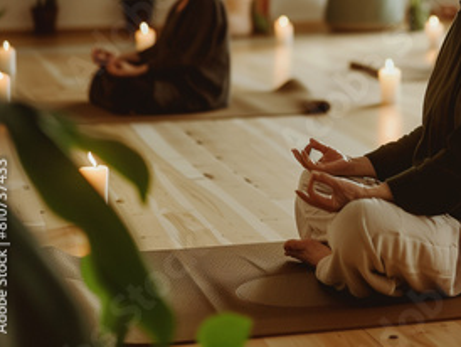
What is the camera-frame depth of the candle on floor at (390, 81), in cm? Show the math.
Edges: (389, 58), (389, 104)
Actual size parallel to the image plane ≈ 19.7 cm
Size in pixels = 104 − 58 = 46 px
Focal length ≈ 1210 px
Depth = focal length × actual size / size in pixels = 1210 × 19.7 / 46 = 518.2 cm
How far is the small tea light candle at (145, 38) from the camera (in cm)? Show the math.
Edges: (143, 21), (143, 50)
Actual size parallel to the image plane ≈ 13.4 cm
Size in pixels = 50 − 21 = 29 px
Depth = focal length × actual size / size in pixels = 1210 × 13.4 / 29 = 559.1 cm
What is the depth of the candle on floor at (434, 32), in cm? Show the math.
Edges: (433, 14), (433, 49)
Actual size parallel to the image plane ≈ 19.1 cm
Size in pixels = 49 − 14 = 35 px
Depth = focal length × actual size / size in pixels = 1210 × 19.1 / 35 = 660.3 cm
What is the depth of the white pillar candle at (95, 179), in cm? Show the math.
Edges: (79, 168), (108, 201)
Actual size parallel to the image plane ≈ 11.0 cm
Size in pixels = √((108 − 79)² + (201 − 168)²) = 44 px
Depth = focal length × actual size / size in pixels = 1210 × 11.0 / 44 = 302.5 cm
